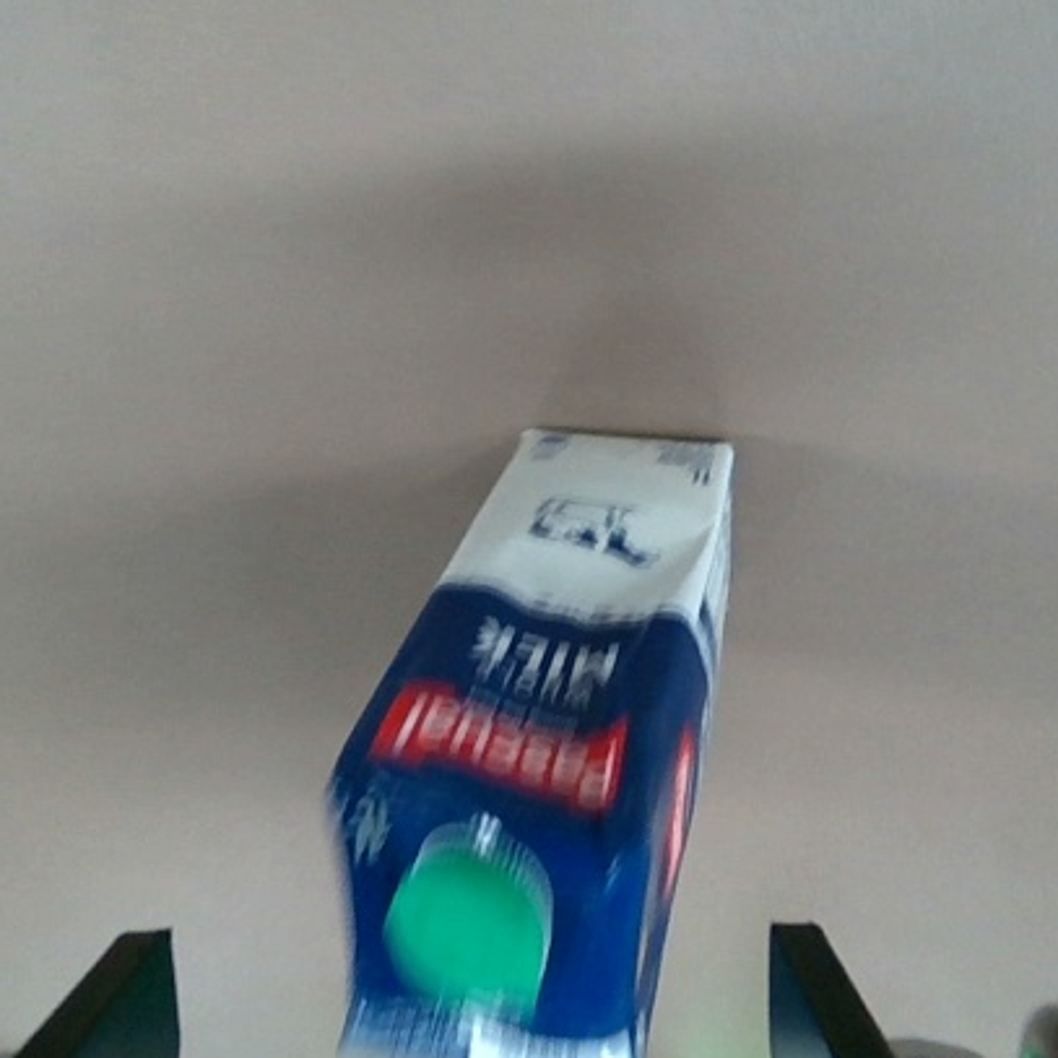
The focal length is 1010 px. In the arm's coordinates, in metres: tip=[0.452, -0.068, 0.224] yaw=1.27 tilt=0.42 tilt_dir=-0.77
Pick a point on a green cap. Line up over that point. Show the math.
Green cap: at (466, 929)
Going straight down, the gripper lands at: (536, 739)
Gap right in the image ≈ -0.007 m
Gap up in the image ≈ -0.021 m
Image right, in the arm's axes = (cos(yaw), sin(yaw)) = (cos(1.27), sin(1.27)) = (0.296, 0.955)
Image up, in the arm's axes = (-sin(yaw), cos(yaw)) = (-0.955, 0.296)
Move = gap right · image right + gap up · image up = -0.007 · (0.296, 0.955) + (-0.021) · (-0.955, 0.296) = (0.018, -0.013) m
New position = tip + move = (0.452, -0.068) + (0.018, -0.013) = (0.470, -0.081) m
Distance to move = √(0.018² + (-0.013)²) = 0.022 m
Lined up already (within 0.02 m)? 0.022 ≥ 0.02, so no
